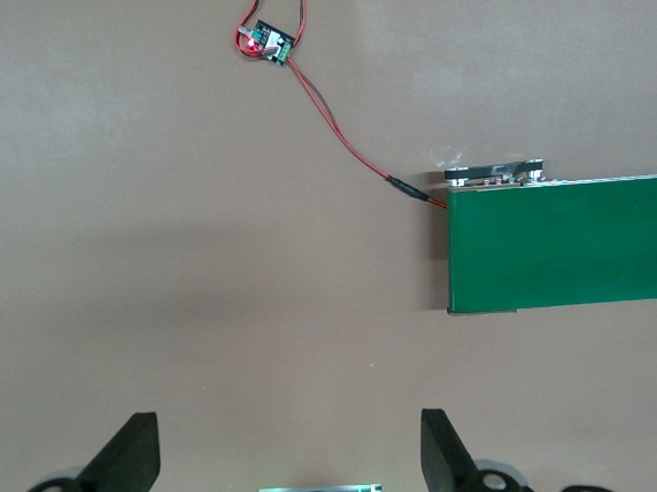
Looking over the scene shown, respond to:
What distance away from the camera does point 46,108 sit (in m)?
0.556

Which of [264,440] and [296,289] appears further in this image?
[264,440]

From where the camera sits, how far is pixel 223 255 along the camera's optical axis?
0.602 m

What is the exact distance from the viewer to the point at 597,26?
20.89 inches

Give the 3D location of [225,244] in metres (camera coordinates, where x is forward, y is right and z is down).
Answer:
(0.598, -0.139, -0.001)

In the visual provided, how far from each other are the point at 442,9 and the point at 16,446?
0.874 m

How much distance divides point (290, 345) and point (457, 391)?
255mm

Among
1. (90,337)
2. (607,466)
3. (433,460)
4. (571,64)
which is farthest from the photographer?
(607,466)

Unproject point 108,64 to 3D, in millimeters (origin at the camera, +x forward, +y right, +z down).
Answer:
(543, -271, -224)

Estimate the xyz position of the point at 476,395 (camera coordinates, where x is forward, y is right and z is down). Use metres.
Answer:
(0.651, 0.216, 0.219)

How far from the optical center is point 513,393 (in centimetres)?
65.0

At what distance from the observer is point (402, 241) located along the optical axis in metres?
0.596

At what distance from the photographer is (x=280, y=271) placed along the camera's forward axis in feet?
1.990

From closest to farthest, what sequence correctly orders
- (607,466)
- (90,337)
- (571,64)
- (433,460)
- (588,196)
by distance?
(433,460), (588,196), (571,64), (90,337), (607,466)

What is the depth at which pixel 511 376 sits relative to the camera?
0.643 metres

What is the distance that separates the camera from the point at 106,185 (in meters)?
0.580

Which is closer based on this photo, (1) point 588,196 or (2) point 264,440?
(1) point 588,196

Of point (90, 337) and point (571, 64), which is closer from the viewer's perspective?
point (571, 64)

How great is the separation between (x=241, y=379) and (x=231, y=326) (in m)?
0.084

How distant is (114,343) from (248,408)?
218 millimetres

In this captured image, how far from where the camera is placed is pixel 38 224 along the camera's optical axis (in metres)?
0.592

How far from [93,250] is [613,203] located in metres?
0.655

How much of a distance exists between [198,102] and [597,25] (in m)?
0.488
